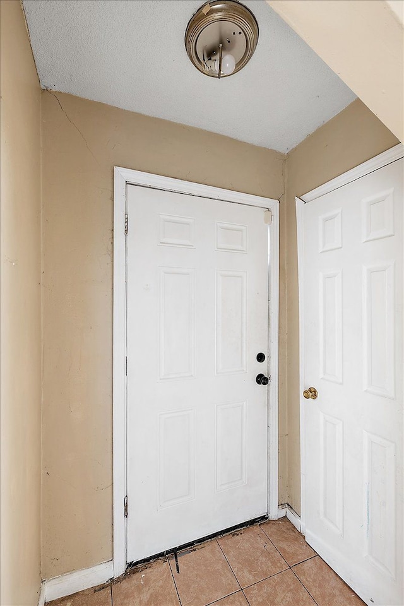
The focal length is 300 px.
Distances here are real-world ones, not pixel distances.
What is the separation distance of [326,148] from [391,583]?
2085 mm

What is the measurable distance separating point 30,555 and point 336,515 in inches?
56.2

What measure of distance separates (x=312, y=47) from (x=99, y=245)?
1.14m

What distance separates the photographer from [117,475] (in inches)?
59.7

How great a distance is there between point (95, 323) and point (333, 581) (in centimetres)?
174

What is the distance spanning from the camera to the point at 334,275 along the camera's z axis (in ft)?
5.23

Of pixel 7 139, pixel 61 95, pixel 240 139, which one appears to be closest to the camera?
pixel 7 139

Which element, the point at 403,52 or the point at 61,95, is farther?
the point at 61,95

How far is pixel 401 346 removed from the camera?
4.10 ft

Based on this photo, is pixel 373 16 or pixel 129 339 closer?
pixel 373 16

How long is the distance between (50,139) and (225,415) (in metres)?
1.72

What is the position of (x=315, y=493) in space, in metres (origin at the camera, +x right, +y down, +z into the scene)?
(0.64, 1.09, 1.71)

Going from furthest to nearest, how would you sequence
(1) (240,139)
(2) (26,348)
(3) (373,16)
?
(1) (240,139)
(2) (26,348)
(3) (373,16)

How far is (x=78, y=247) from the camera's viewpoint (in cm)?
147

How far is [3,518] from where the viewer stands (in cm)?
81

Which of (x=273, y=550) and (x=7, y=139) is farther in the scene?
(x=273, y=550)

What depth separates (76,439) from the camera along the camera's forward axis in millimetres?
1451

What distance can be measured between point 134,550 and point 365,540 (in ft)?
3.72

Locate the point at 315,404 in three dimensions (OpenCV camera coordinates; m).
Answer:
(0.65, 0.58, 1.71)

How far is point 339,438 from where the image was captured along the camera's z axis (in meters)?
1.56

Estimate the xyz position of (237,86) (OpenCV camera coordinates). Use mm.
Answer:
(163, -1007, 1396)

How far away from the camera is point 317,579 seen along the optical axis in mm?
1506

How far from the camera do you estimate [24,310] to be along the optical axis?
42.4 inches
